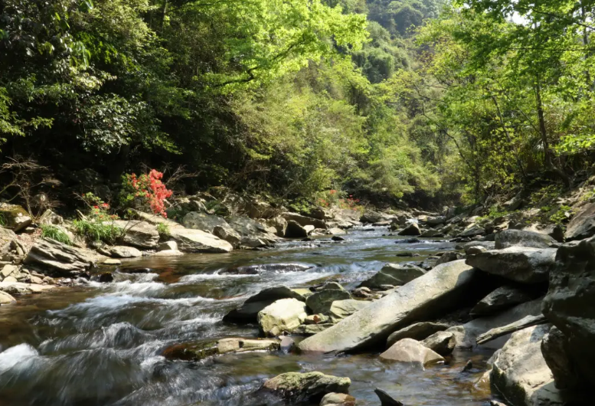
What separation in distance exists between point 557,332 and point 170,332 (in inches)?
170

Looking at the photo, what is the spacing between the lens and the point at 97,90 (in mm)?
13506

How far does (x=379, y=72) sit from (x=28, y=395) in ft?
175

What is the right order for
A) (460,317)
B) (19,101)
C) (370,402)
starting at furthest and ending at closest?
(19,101) → (460,317) → (370,402)

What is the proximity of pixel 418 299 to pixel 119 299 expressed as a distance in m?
4.77

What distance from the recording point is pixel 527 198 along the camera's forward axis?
14943mm

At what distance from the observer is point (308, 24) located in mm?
16218

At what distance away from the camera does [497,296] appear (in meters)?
4.99

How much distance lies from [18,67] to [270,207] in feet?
35.0

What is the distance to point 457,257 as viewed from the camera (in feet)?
25.4

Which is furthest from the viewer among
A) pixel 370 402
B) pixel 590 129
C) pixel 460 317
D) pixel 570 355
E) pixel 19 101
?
pixel 19 101

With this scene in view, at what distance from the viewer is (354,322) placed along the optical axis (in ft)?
16.1

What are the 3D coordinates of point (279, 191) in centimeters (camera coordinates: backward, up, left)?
(-2114, 57, 85)

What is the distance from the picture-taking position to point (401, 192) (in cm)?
3422

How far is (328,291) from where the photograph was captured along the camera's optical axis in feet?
20.1

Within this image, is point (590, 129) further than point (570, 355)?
Yes

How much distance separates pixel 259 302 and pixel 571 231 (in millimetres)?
5372

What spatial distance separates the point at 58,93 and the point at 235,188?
929 centimetres

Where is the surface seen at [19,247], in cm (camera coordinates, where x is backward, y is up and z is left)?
(-885, -92, 569)

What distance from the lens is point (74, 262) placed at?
9.15 m

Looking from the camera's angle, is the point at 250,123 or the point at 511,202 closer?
the point at 511,202

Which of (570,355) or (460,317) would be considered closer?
(570,355)

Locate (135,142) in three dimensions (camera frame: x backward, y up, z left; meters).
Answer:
(-16.34, 2.25, 6.05)
